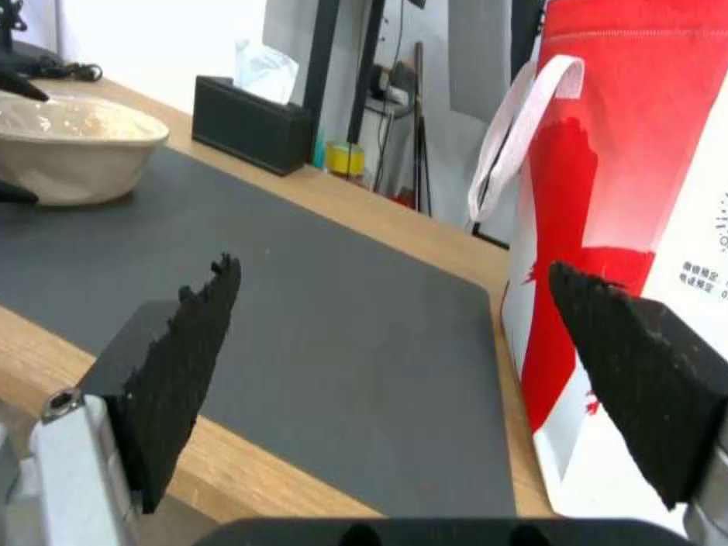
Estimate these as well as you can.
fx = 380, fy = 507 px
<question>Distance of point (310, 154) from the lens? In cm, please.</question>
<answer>99</answer>
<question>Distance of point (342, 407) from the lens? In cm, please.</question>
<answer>34</answer>
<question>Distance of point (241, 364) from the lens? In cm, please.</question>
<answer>34</answer>
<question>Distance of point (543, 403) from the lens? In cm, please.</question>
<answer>33</answer>
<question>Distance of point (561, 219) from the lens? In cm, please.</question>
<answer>31</answer>
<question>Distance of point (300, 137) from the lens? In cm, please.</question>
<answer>81</answer>
